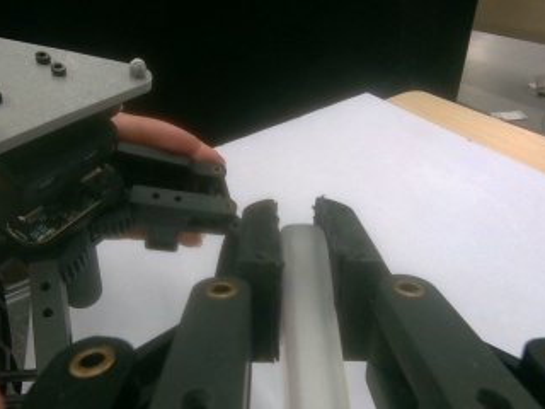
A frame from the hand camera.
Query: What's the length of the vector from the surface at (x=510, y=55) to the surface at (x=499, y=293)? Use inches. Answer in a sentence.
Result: Going straight from the surface at (x=510, y=55) to the surface at (x=499, y=293) covers 99.9 inches.
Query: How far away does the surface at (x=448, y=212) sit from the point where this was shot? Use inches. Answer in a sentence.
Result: The distance between the lens and the surface at (x=448, y=212) is 13.8 inches.
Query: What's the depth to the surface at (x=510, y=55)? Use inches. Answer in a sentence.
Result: The distance between the lens and the surface at (x=510, y=55) is 88.8 inches.
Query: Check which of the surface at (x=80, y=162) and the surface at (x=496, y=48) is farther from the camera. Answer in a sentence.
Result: Of the surface at (x=80, y=162) and the surface at (x=496, y=48), the one with the larger depth is the surface at (x=496, y=48).
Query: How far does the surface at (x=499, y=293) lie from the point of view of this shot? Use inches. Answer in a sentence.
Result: The camera sees the surface at (x=499, y=293) at a depth of 10.8 inches.
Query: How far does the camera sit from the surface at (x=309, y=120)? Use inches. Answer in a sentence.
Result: Looking through the camera, the surface at (x=309, y=120) is about 21.0 inches away.
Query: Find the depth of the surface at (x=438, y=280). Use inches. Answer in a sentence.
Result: The depth of the surface at (x=438, y=280) is 11.5 inches.
